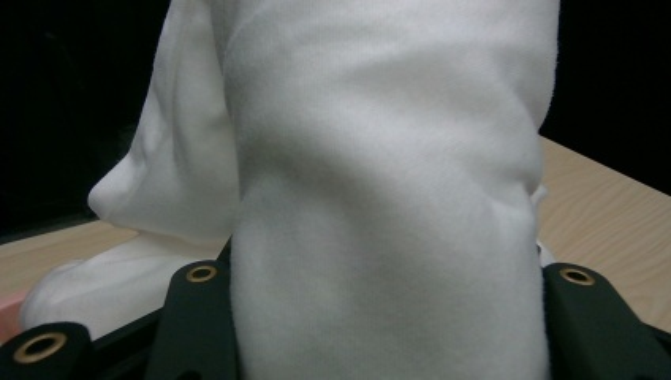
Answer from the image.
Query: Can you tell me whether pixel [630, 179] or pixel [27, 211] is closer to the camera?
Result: pixel [630, 179]
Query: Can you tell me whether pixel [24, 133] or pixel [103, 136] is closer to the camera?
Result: pixel [24, 133]
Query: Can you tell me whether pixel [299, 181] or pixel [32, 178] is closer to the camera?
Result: pixel [299, 181]
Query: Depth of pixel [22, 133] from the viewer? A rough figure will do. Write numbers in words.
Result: one hundred seventeen centimetres
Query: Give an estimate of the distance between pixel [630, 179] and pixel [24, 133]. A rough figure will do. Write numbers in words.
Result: one hundred sixty-six centimetres
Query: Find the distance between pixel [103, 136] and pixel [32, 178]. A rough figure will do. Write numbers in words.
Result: thirty-nine centimetres
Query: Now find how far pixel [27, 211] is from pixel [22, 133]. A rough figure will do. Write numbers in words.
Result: thirty-one centimetres
